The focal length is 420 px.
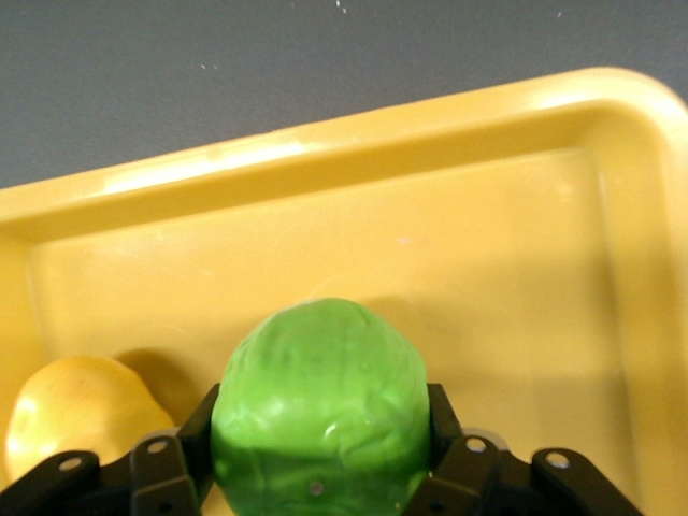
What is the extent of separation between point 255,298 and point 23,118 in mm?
154

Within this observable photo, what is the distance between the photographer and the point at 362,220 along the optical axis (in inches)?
7.63

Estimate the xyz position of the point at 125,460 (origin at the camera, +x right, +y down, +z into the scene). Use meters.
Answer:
(-0.062, 0.056, 0.115)

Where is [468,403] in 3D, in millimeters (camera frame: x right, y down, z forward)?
(57, 67, 193)

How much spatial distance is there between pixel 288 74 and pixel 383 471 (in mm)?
170

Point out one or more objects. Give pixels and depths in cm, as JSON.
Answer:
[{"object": "potato", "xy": [70, 415], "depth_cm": 15.3}, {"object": "apple", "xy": [319, 409], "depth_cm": 11.2}]

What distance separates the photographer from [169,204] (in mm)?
191

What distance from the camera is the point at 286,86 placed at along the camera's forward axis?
194 mm

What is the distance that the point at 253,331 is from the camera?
0.14 m

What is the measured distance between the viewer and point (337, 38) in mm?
190

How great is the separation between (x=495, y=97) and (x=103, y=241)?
196 millimetres

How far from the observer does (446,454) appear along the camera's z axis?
4.38 inches

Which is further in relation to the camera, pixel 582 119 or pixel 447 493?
pixel 582 119

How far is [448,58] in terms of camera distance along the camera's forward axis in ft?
0.60

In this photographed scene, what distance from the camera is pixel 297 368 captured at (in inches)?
4.67

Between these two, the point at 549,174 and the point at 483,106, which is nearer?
the point at 483,106

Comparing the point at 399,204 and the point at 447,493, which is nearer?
the point at 447,493

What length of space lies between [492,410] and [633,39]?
17.2 cm
